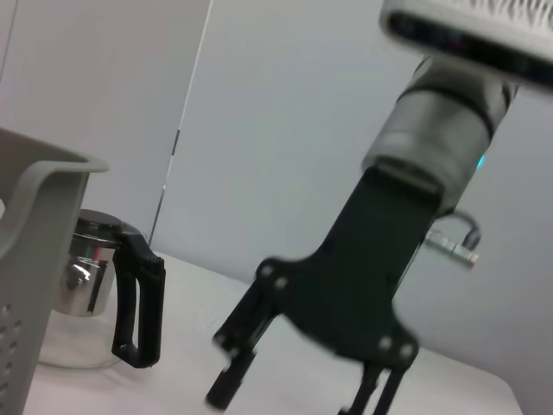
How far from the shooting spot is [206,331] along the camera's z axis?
60.9 cm

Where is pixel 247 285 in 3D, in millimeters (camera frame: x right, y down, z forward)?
(-38, 119, 842)

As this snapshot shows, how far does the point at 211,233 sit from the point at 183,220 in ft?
0.169

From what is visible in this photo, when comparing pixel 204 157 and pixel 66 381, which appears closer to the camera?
pixel 66 381

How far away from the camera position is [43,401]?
389 mm

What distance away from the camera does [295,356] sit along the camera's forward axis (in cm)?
61.3

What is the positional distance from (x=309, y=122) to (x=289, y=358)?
0.384m

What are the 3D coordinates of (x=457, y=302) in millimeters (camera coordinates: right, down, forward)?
(285, 139, 811)

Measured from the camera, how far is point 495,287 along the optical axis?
80.0 cm

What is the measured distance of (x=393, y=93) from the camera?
0.805m

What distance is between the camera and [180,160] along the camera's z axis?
86.6 cm

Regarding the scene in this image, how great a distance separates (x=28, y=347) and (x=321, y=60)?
0.670 metres

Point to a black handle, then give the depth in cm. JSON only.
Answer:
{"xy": [150, 309], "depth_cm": 43.2}

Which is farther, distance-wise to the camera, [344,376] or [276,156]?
[276,156]

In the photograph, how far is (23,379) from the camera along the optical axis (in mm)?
254

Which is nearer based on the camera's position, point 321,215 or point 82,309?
point 82,309

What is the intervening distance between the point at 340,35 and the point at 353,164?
0.647 ft

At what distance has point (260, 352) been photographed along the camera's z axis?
0.596 meters
